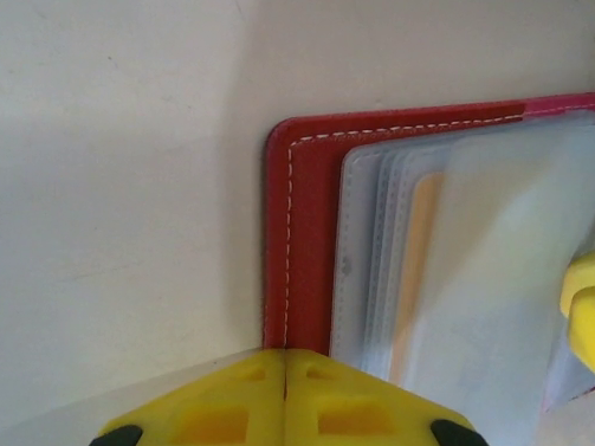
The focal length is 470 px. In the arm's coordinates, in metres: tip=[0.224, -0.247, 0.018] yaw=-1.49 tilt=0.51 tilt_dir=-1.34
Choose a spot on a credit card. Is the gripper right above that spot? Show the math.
Credit card: at (416, 260)
Going straight down, the gripper lands at: (279, 365)
Gap right in the picture ≈ 0.025 m
Gap up in the picture ≈ 0.023 m
Picture right, in the arm's axes = (cos(yaw), sin(yaw)) = (cos(-1.49), sin(-1.49)) = (0.081, -0.997)
Picture up, in the arm's axes = (-sin(yaw), cos(yaw)) = (0.997, 0.081)
Move = gap right × picture right + gap up × picture up = 0.025 × (0.081, -0.997) + 0.023 × (0.997, 0.081) = (0.025, -0.023) m
Goal = tip + move = (0.224, -0.247) + (0.025, -0.023) = (0.249, -0.270) m
Length of the move = √(0.025² + (-0.023)²) = 0.034 m
Lined up (within 0.02 m)? 0.034 ≥ 0.02, so no
